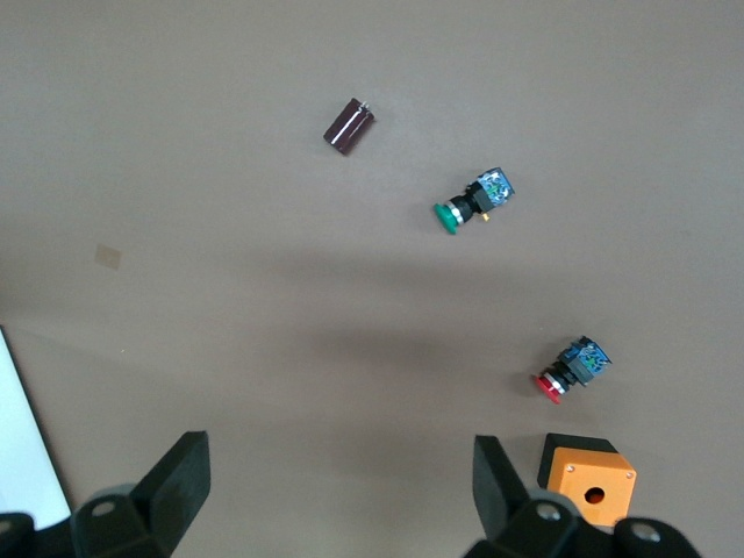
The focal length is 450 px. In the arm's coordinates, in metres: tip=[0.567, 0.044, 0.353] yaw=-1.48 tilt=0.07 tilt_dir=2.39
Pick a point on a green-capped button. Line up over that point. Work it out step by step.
Green-capped button: pixel (474, 200)
Where the gripper would land: (379, 281)
Gap right in the picture ≈ 0.101 m
Gap up in the picture ≈ 0.089 m
Picture right, in the arm's axes = (cos(yaw), sin(yaw)) = (cos(-1.48), sin(-1.48)) = (0.091, -0.996)
Picture up, in the arm's axes = (-sin(yaw), cos(yaw)) = (0.996, 0.091)
Move = gap right * picture right + gap up * picture up = 0.101 * (0.091, -0.996) + 0.089 * (0.996, 0.091) = (0.098, -0.092) m
Goal = tip + move = (0.567, 0.044) + (0.098, -0.092) = (0.665, -0.048) m
Length of the move = sqrt(0.098^2 + (-0.092)^2) = 0.134 m
Lined up before the move (within 0.02 m)? 0.134 >= 0.02, so no
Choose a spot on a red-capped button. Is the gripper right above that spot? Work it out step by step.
Red-capped button: pixel (570, 370)
Where the gripper would land: (379, 281)
Gap right in the picture ≈ 0.213 m
Gap up in the picture ≈ -0.099 m
Picture right, in the arm's axes = (cos(yaw), sin(yaw)) = (cos(-1.48), sin(-1.48)) = (0.091, -0.996)
Picture up, in the arm's axes = (-sin(yaw), cos(yaw)) = (0.996, 0.091)
Move = gap right * picture right + gap up * picture up = 0.213 * (0.091, -0.996) + (-0.099) * (0.996, 0.091) = (-0.079, -0.221) m
Goal = tip + move = (0.567, 0.044) + (-0.079, -0.221) = (0.488, -0.177) m
Length of the move = sqrt((-0.079)^2 + (-0.221)^2) = 0.235 m
Lined up (within 0.02 m)? 0.235 >= 0.02, so no
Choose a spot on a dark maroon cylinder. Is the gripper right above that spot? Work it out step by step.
Dark maroon cylinder: pixel (349, 127)
Where the gripper would land: (379, 281)
Gap right in the picture ≈ -0.028 m
Gap up in the picture ≈ 0.165 m
Picture right, in the arm's axes = (cos(yaw), sin(yaw)) = (cos(-1.48), sin(-1.48)) = (0.091, -0.996)
Picture up, in the arm's axes = (-sin(yaw), cos(yaw)) = (0.996, 0.091)
Move = gap right * picture right + gap up * picture up = -0.028 * (0.091, -0.996) + 0.165 * (0.996, 0.091) = (0.162, 0.043) m
Goal = tip + move = (0.567, 0.044) + (0.162, 0.043) = (0.729, 0.087) m
Length of the move = sqrt(0.162^2 + 0.043^2) = 0.168 m
Lined up (within 0.02 m)? 0.168 >= 0.02, so no
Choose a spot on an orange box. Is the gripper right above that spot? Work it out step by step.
Orange box: pixel (587, 479)
Where the gripper would land: (379, 281)
Gap right in the picture ≈ 0.225 m
Gap up in the picture ≈ -0.209 m
Picture right, in the arm's axes = (cos(yaw), sin(yaw)) = (cos(-1.48), sin(-1.48)) = (0.091, -0.996)
Picture up, in the arm's axes = (-sin(yaw), cos(yaw)) = (0.996, 0.091)
Move = gap right * picture right + gap up * picture up = 0.225 * (0.091, -0.996) + (-0.209) * (0.996, 0.091) = (-0.188, -0.243) m
Goal = tip + move = (0.567, 0.044) + (-0.188, -0.243) = (0.379, -0.199) m
Length of the move = sqrt((-0.188)^2 + (-0.243)^2) = 0.307 m
Lined up (within 0.02 m)? 0.307 >= 0.02, so no
